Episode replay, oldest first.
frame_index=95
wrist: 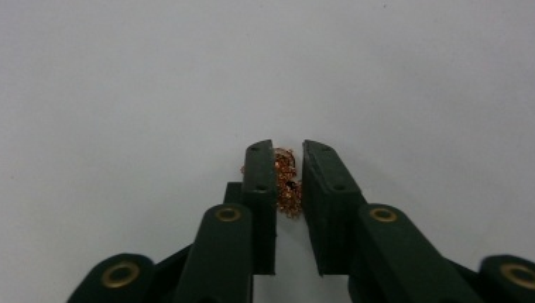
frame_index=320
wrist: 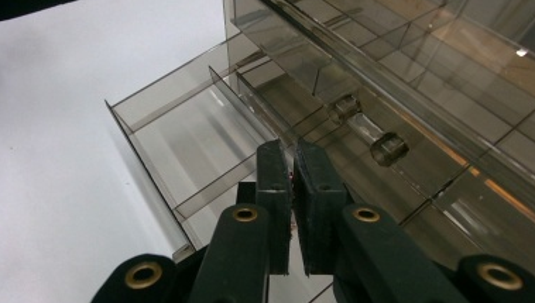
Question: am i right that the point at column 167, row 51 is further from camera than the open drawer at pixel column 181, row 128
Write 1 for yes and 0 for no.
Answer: 1

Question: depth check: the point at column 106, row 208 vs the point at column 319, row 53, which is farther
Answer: The point at column 106, row 208.

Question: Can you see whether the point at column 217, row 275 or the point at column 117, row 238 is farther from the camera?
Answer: The point at column 117, row 238.

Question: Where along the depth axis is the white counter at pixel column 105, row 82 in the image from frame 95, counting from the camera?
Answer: 131 millimeters.

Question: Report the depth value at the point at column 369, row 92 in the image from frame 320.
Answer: 120 millimeters.

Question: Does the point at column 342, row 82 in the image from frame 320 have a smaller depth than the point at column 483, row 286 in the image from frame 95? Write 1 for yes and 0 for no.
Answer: 0

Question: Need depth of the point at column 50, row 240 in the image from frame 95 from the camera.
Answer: 111 millimeters.

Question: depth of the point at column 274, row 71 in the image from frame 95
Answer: 132 millimeters.

